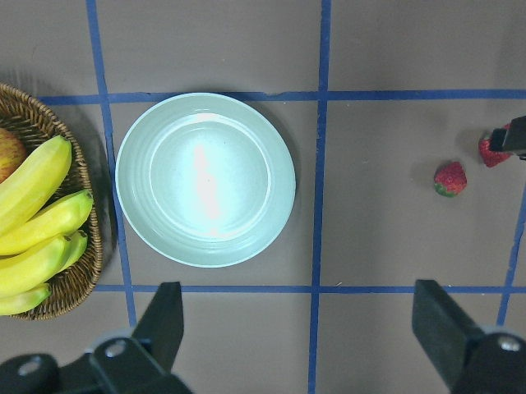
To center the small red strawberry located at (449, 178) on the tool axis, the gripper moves eighteen centimetres to the right and zero centimetres up.
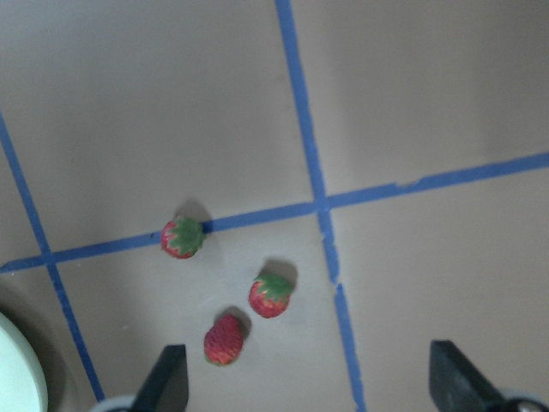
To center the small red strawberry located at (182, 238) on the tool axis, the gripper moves eight centimetres to the left and two centimetres up.
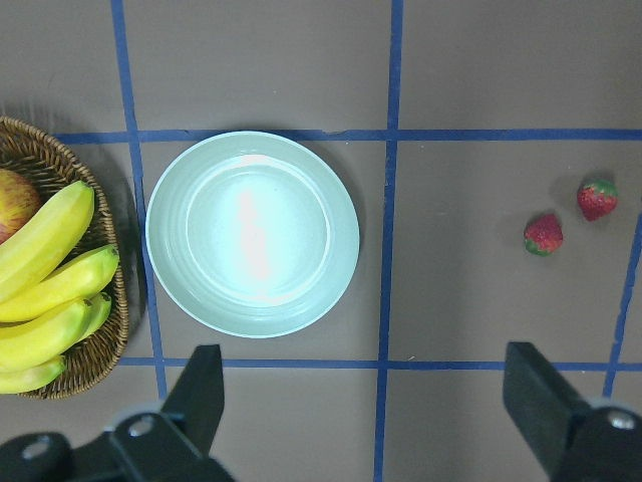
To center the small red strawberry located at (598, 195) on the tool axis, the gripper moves twenty-two centimetres to the right and two centimetres up.
